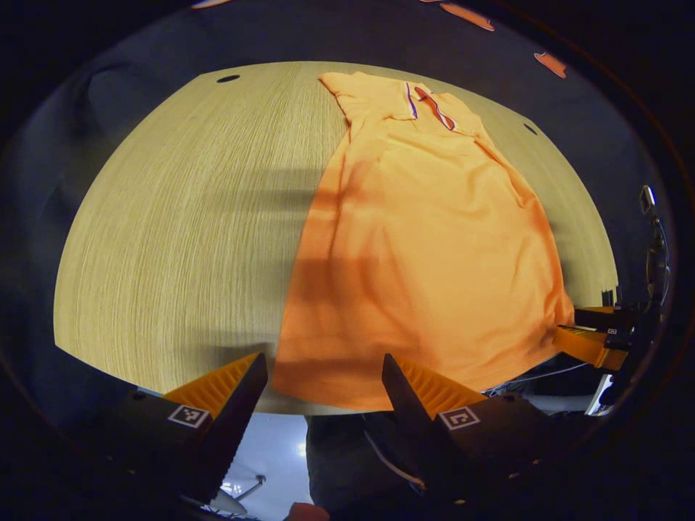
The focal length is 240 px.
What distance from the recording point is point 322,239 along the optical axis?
0.195m

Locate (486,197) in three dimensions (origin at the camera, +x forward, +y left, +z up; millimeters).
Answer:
(240, -174, 87)

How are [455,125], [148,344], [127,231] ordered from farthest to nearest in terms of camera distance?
1. [455,125]
2. [127,231]
3. [148,344]

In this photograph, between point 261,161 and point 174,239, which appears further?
point 261,161

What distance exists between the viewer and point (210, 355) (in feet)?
0.490

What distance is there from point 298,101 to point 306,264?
0.308 metres

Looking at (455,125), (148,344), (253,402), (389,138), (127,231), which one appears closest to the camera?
(253,402)

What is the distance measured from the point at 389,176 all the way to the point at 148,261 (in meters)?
0.263

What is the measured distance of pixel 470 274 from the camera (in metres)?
0.200

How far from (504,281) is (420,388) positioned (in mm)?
172

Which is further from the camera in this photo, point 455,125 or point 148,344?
point 455,125

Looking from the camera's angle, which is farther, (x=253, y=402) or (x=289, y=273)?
(x=289, y=273)

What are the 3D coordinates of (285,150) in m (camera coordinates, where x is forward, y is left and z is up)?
(0.232, 0.068, 0.144)

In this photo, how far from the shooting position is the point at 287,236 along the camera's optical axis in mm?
196

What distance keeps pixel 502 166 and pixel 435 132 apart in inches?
4.63

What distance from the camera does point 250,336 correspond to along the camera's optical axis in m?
0.162

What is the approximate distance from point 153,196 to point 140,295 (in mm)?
131

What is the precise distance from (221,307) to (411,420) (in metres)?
0.164

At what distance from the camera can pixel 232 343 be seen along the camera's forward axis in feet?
0.515

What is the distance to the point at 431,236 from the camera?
0.679ft

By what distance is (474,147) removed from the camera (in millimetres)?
283

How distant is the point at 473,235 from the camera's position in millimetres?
216

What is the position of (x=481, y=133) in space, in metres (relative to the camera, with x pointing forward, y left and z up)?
(0.298, -0.244, 0.252)
